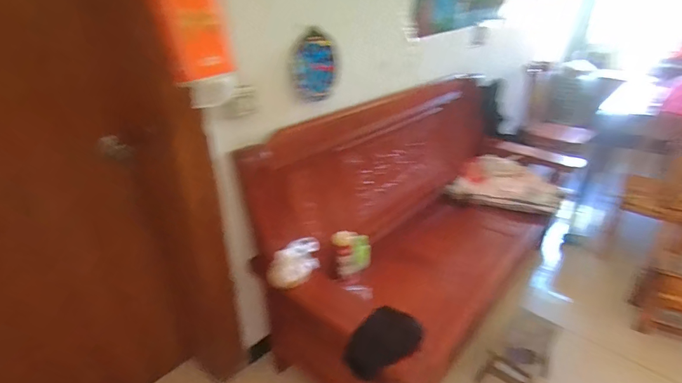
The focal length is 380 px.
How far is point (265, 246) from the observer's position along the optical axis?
4.387ft

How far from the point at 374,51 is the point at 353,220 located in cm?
72.9

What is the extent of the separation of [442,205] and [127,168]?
1482 mm

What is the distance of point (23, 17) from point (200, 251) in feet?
3.049

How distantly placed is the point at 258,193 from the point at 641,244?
2047 mm

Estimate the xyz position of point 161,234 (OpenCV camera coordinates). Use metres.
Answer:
(-0.700, 0.170, 1.480)

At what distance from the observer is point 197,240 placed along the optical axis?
4.998ft

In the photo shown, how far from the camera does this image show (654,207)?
1.946m

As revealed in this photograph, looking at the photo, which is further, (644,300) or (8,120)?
(644,300)

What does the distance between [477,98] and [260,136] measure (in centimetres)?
152.1

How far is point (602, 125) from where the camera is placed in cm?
241.2

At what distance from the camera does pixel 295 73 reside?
1297 mm

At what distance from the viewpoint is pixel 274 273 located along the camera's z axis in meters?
1.218

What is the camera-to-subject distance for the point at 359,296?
4.695 ft

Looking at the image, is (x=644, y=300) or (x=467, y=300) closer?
(x=467, y=300)

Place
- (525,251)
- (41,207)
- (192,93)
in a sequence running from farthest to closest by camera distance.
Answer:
(525,251) > (41,207) > (192,93)

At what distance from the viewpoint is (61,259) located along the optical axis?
1.280 m

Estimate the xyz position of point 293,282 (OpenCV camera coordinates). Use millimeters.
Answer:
(-157, 298, 1241)

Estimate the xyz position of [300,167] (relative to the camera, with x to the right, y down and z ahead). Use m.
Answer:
(-0.150, -0.090, 1.391)

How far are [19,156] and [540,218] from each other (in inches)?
82.77

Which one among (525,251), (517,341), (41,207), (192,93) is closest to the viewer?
(192,93)

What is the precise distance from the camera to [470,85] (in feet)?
7.224

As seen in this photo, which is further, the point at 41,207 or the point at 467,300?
the point at 467,300
